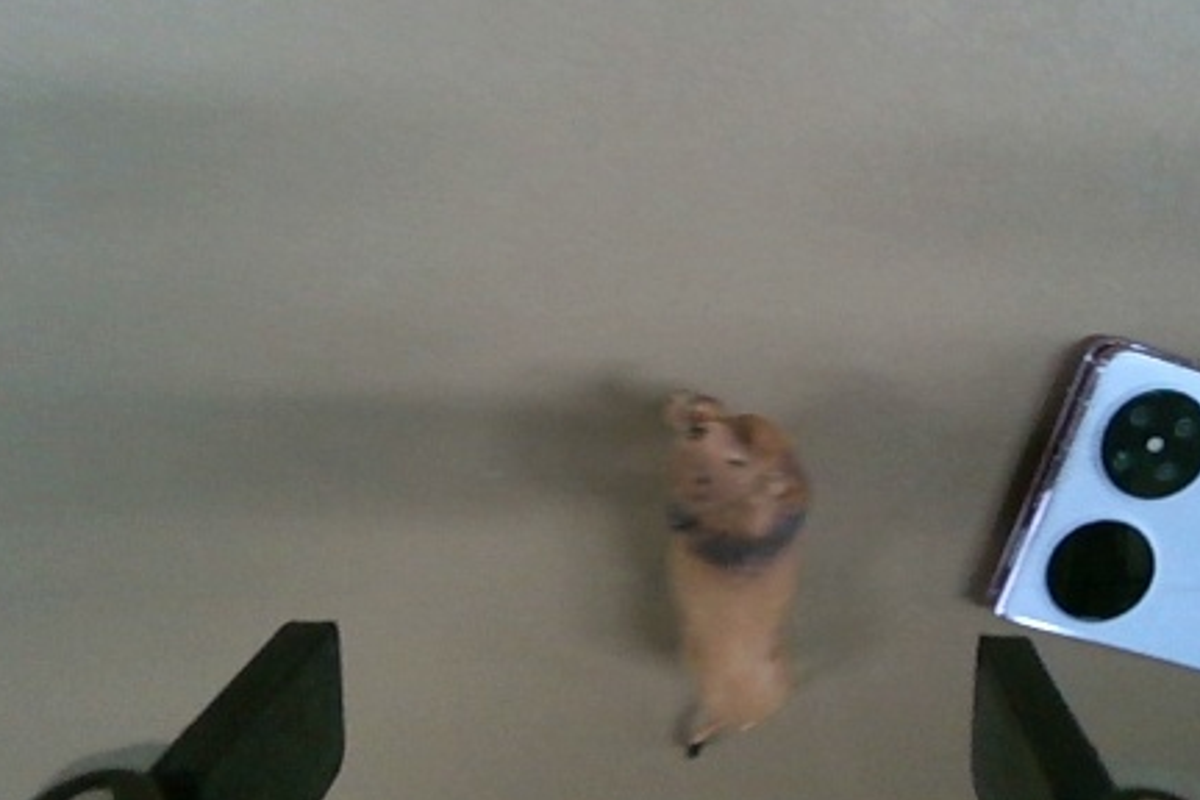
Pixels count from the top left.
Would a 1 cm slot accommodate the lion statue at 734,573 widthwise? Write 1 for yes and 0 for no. 0
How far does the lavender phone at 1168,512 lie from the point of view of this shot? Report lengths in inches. approx. 11.6 in
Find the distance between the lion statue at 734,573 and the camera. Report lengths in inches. approx. 9.6 in
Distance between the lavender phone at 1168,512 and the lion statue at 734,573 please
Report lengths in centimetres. approx. 13.1 cm
